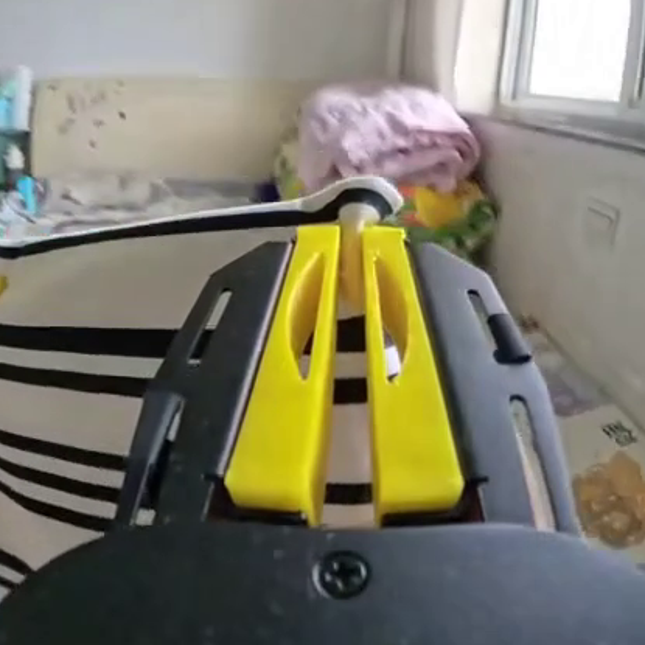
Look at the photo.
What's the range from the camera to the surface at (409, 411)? ~7.4 cm.
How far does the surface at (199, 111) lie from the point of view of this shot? ~202.4 cm.
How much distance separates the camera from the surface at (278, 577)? ~5.1 cm.
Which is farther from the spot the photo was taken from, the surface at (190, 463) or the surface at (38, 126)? The surface at (38, 126).
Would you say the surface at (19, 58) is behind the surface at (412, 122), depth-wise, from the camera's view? Yes.
